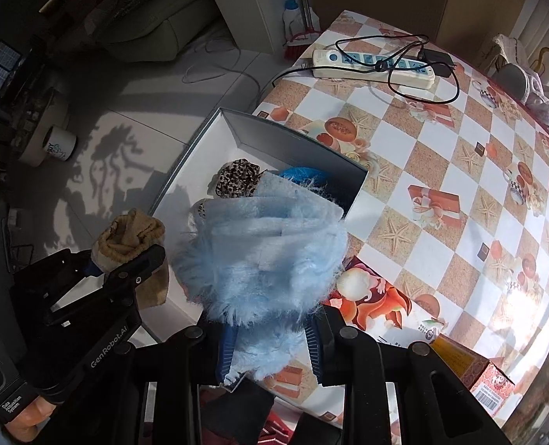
**Question:** I want to know how far the desk at column 460, row 177 is from the camera. (Unit: m) Format: JSON
**Answer:** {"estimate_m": 0.293}

**Question:** Say which is more distant from the camera: the point at column 141, row 299 or the point at column 348, row 100. Format: JSON
**Answer:** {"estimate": "point at column 348, row 100"}

**Question:** Where along the depth axis is the point at column 232, row 113, counting from the camera? (Unit: m) Format: JSON
**Answer:** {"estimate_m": 0.281}

**Question:** Relative to the camera, is the point at column 413, row 349 nearer than the point at column 221, row 33? Format: JSON
**Answer:** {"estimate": true}

**Question:** Give the depth of the point at column 123, row 303 relative to the camera. (Unit: m) Format: JSON
**Answer:** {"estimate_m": 0.115}

**Question:** How far is the point at column 417, row 280 from where the picture was taken? (Unit: m) Format: JSON
**Answer:** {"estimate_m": 0.286}

**Question:** Estimate the true distance between the point at column 417, row 280 and the desk at column 460, row 177. (Unit: m) Format: JSON
**Answer:** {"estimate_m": 0.180}

**Question:** Based on this photo, what's the distance between the point at column 232, row 113 and the point at column 348, row 100? (Unit: m) Format: JSON
**Answer:** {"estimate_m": 0.201}

